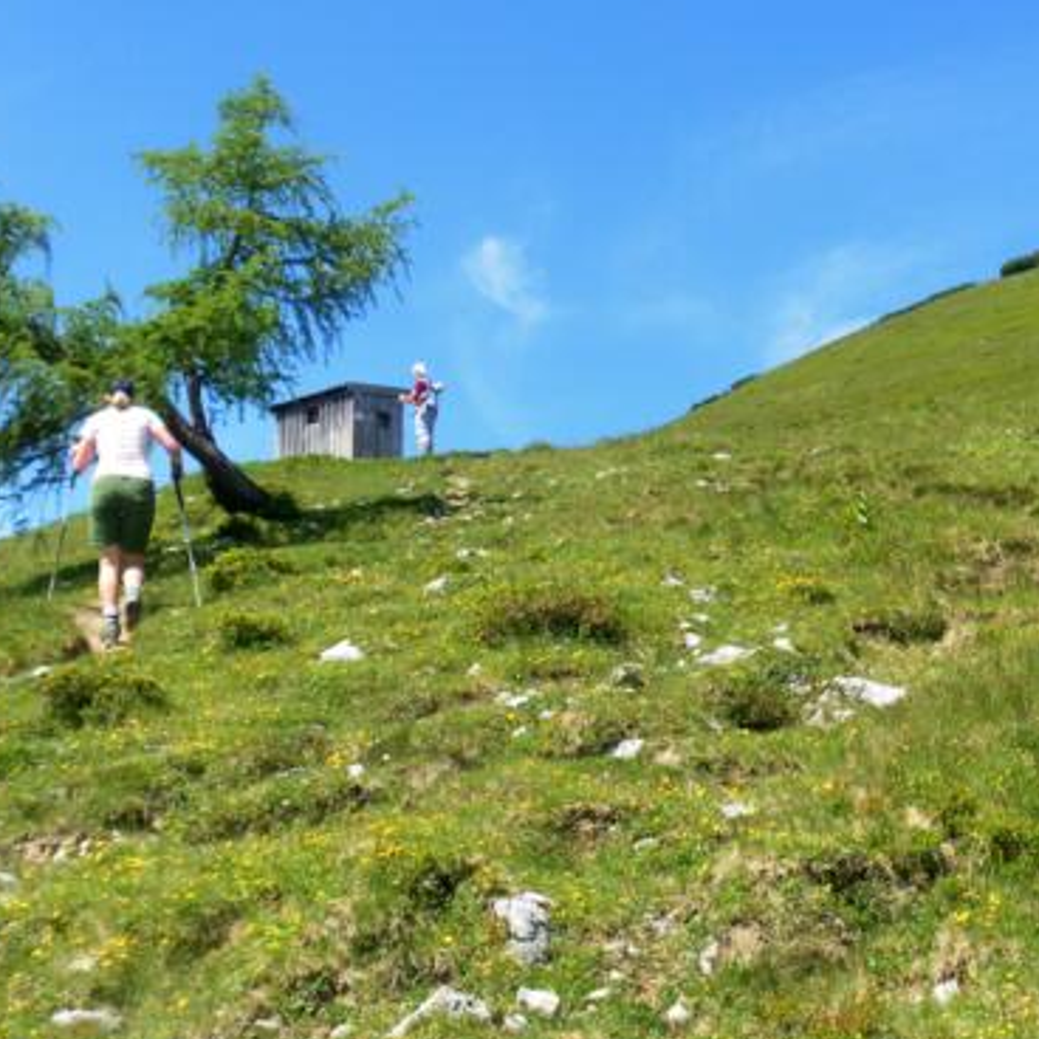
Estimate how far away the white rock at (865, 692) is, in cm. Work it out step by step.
Edges: (833, 680), (904, 697)
Actual span ≈ 27.2 cm
Apparent span = sqrt((904 - 833)^2 + (697 - 680)^2) = 73 px
Focal length ≈ 1670 px
Distance = focal length * actual span / apparent span = 1670 * 27.2 / 73 = 622.2 cm
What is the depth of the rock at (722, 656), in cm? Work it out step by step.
Edges: (697, 658), (752, 652)
Actual span ≈ 23.9 cm
Apparent span = sqrt((752 - 697)^2 + (658 - 652)^2) = 55 px
Distance = focal length * actual span / apparent span = 1670 * 23.9 / 55 = 725.7 cm
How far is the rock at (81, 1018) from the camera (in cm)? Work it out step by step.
Edges: (50, 1017), (120, 1020)
Actual span ≈ 16.8 cm
Apparent span = sqrt((120 - 50)^2 + (1020 - 1017)^2) = 70 px
Distance = focal length * actual span / apparent span = 1670 * 16.8 / 70 = 400.8 cm
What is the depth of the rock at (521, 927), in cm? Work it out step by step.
Edges: (521, 891), (522, 963)
Actual span ≈ 17.6 cm
Apparent span = sqrt((522 - 521)^2 + (963 - 891)^2) = 72 px
Distance = focal length * actual span / apparent span = 1670 * 17.6 / 72 = 408.2 cm
